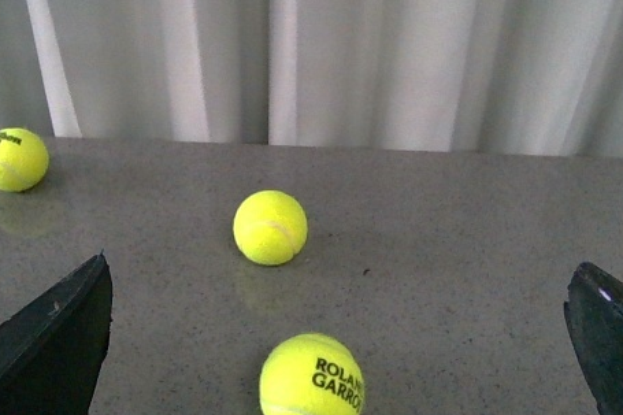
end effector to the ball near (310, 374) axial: 147 millimetres
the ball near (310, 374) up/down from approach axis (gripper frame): down 219 millimetres
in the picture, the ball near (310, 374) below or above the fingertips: below
